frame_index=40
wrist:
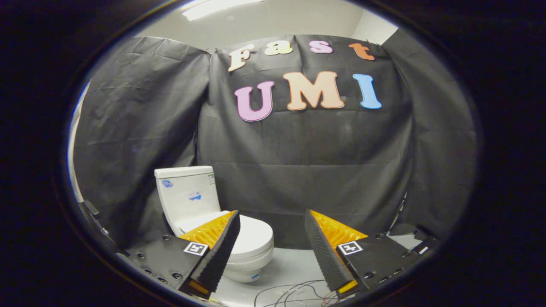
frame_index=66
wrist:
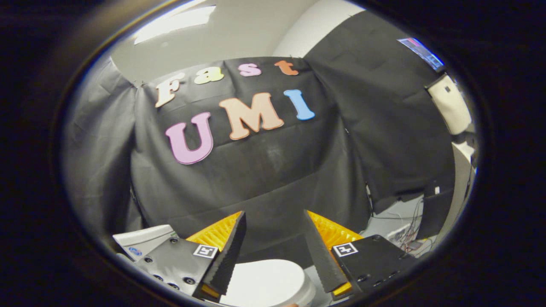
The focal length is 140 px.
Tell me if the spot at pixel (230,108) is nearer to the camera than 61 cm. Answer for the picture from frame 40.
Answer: No.
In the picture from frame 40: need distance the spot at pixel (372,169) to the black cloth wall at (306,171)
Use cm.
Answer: Approximately 42.1 cm.
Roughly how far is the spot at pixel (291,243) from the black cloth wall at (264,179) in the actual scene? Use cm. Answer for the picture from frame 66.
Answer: The distance is about 47.2 cm.
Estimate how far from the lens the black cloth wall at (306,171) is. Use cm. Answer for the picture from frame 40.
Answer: 81.3 cm, roughly.
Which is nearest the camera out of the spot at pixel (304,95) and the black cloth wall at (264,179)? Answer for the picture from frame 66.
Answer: The black cloth wall at (264,179), it seems.
